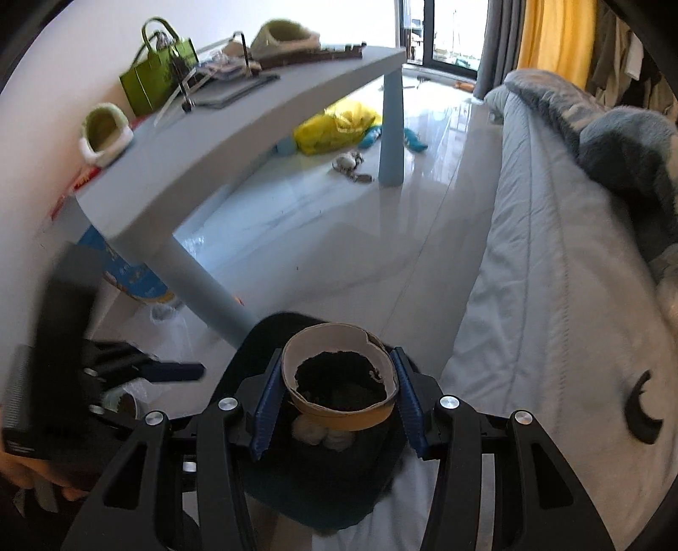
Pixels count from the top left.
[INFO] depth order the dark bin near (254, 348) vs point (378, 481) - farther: dark bin near (254, 348)
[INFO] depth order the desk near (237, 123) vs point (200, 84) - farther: point (200, 84)
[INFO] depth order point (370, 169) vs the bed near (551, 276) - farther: point (370, 169)
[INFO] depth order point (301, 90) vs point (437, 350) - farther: point (437, 350)
